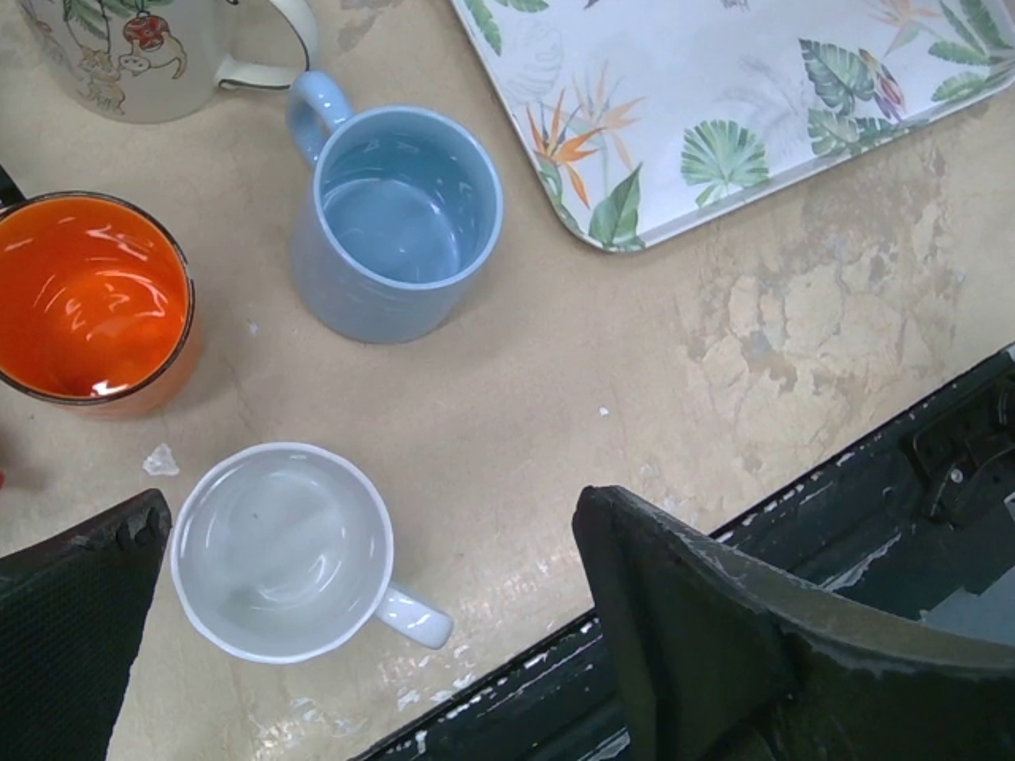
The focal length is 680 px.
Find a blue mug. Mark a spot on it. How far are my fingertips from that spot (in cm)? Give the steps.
Where the fingertips would meet: at (386, 502), depth ≈ 14.8 cm
Blue mug: at (395, 237), depth ≈ 39.2 cm
Ahead = object depth - fingertip depth = 39.2 - 14.8 = 24.4 cm
Right of the fingertips ≈ -0.8 cm
Down from the fingertips ≈ -11.1 cm
Straight-line distance = √(ahead² + right² + down²) = √(24.4² + (-0.8)² + (-11.1)²) = 26.8 cm
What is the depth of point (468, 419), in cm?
39.2
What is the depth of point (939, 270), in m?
0.498
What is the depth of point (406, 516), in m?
0.374
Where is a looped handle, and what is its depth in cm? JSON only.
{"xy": [316, 102], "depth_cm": 32.1}
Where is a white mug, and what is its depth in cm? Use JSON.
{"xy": [284, 531], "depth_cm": 35.4}
